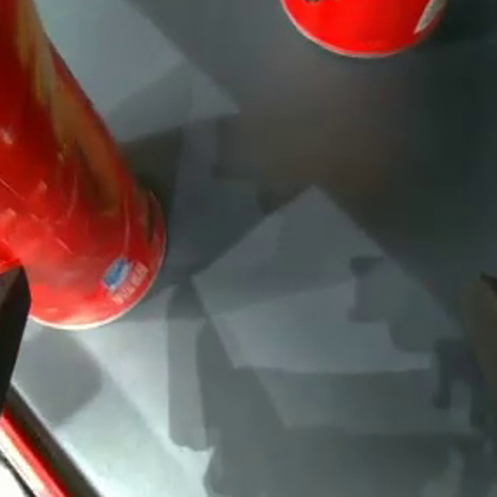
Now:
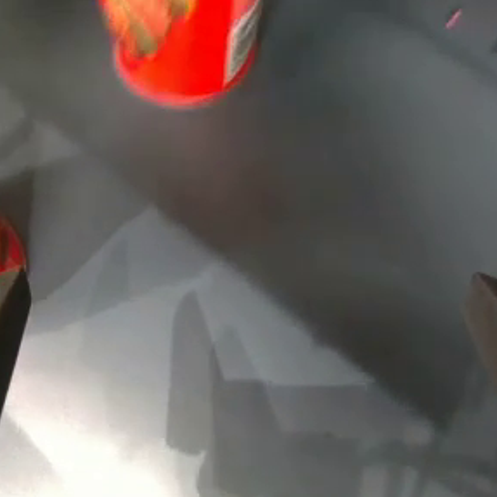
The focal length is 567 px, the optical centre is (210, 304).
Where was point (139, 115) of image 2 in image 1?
[306, 75]
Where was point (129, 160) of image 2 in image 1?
[290, 127]
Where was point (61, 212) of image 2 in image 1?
[209, 180]
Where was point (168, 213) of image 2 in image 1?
[331, 196]
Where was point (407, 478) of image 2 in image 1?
out of view
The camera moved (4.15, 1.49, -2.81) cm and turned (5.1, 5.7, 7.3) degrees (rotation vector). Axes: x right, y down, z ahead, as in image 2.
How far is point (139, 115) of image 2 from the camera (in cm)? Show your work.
Same point in image 1: (306, 75)
Lens distortion: small
Corrected for the turn = (306, 75) rotated by (-5.1, -5.7, -7.3) degrees = (221, 127)
Parallax in x = 221 - 139 = 82 px
Pixels from centre = 221 - 210 = 11 px
Depth = (focal length * move right - pixels from centre * move ahead) / parallax = (567 * 4.15 - 11 * (-2.81)) / 82 = (2353.05 - (-30.91)) / 82 = 2383.96 / 82 = 29.1 cm
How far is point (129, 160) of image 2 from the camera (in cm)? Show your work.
Same point in image 1: (290, 127)
Lens distortion: small
Corrected for the turn = (290, 127) rotated by (-5.1, -5.7, -7.3) degrees = (213, 177)
Parallax in x = 213 - 129 = 84 px
Pixels from centre = 213 - 210 = 3 px
Depth = (focal length * move right - pixels from centre * move ahead) / parallax = (567 * 4.15 - 3 * (-2.81)) / 84 = (2353.05 - (-8.43)) / 84 = 2361.48 / 84 = 28.1 cm
